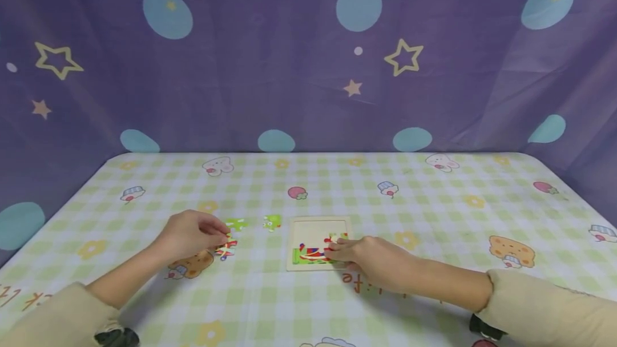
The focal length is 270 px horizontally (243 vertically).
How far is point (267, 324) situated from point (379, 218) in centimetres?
25.6

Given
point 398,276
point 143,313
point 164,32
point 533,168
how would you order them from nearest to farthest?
point 398,276 < point 143,313 < point 164,32 < point 533,168

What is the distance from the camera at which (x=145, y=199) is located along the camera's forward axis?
1.746 feet

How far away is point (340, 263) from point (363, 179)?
221mm

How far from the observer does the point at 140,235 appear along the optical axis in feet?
1.51

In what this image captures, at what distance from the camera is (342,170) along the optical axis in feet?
1.96

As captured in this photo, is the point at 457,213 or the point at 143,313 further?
the point at 457,213

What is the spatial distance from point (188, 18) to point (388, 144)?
0.46m

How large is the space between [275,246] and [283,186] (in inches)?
6.09

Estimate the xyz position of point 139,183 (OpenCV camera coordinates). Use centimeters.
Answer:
(-34.5, 2.3, 56.4)

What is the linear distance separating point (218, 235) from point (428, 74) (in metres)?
0.49

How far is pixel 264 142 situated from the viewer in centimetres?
62.2

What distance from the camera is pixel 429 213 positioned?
49.2cm

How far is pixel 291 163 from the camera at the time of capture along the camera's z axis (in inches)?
24.18

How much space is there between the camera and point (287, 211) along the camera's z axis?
0.50 m

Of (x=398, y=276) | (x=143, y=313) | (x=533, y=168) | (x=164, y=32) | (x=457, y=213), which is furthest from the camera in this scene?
(x=533, y=168)

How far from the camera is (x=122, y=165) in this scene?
2.009 feet

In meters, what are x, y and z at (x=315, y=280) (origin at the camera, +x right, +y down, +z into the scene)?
(0.010, 0.171, 0.392)

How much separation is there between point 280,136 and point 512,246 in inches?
19.22

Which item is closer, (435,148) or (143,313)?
(143,313)

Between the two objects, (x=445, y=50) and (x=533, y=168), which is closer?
(x=445, y=50)

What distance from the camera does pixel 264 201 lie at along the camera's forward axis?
524mm

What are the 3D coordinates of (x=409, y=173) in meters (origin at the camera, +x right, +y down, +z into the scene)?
(0.221, -0.001, 0.589)
